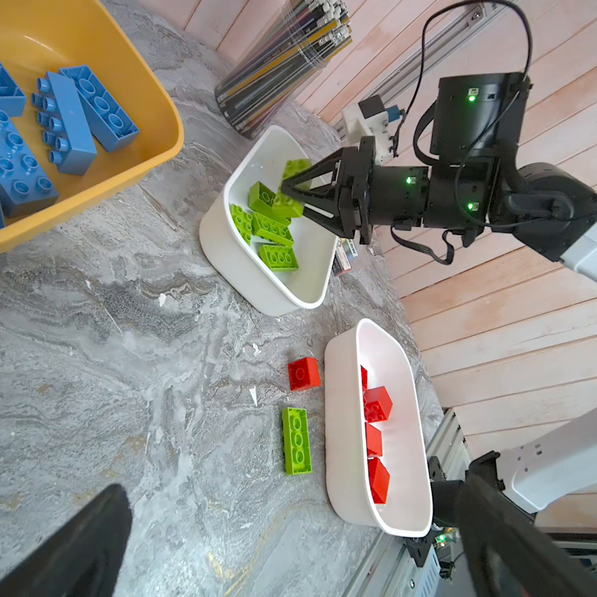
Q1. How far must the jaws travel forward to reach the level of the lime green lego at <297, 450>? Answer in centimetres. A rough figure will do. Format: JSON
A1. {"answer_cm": 20}

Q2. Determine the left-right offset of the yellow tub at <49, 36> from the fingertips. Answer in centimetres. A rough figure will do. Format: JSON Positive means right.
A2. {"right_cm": -21}

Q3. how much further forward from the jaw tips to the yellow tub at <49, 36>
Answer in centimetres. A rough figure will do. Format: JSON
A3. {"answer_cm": 30}

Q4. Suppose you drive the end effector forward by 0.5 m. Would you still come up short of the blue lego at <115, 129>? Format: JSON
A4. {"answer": false}

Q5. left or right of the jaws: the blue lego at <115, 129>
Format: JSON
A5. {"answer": "left"}

